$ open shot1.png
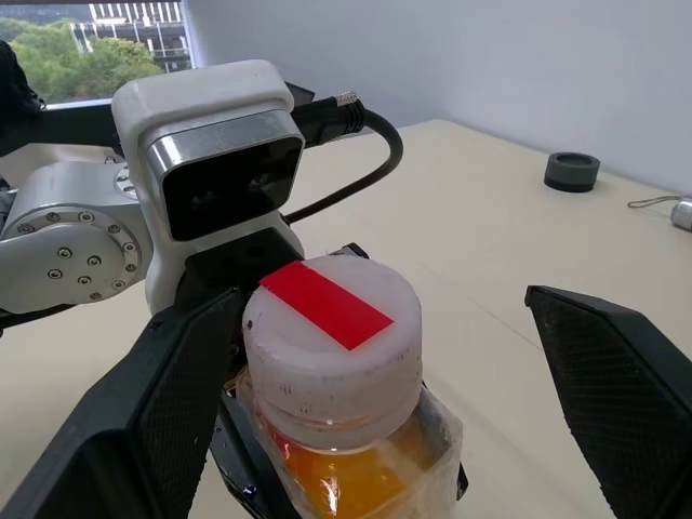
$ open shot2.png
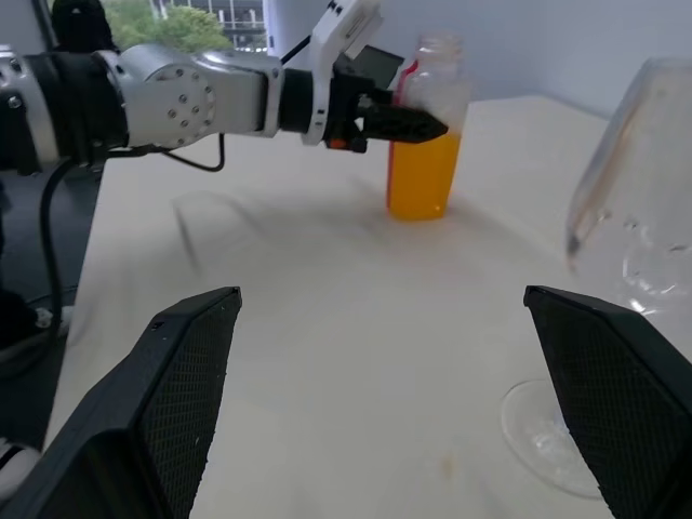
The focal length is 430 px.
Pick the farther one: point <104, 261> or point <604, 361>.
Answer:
Ranking point <104, 261> and point <604, 361> by depth, the farther comes out as point <104, 261>.
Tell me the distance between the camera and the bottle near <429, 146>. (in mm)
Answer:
The bottle near <429, 146> sits 373 millimeters from the camera.
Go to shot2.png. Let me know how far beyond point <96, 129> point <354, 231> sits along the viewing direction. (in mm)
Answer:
From the camera, point <354, 231> is more distant than point <96, 129> by 117 millimeters.
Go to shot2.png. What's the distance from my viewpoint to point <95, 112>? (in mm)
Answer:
The distance between the lens and point <95, 112> is 276 millimeters.
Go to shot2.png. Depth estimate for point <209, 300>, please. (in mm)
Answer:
The camera is separated from point <209, 300> by 89 millimeters.
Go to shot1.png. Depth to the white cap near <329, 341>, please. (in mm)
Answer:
The camera is separated from the white cap near <329, 341> by 92 millimeters.
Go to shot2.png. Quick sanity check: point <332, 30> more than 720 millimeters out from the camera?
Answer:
No
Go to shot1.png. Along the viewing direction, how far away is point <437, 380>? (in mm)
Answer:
The distance between the camera and point <437, 380> comes out to 304 millimeters.
